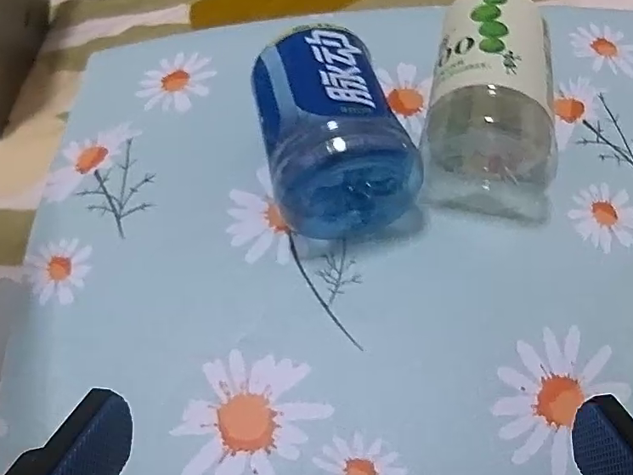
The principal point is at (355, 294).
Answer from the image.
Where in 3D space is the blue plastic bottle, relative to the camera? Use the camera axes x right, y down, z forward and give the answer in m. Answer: (-0.009, -0.042, 0.204)
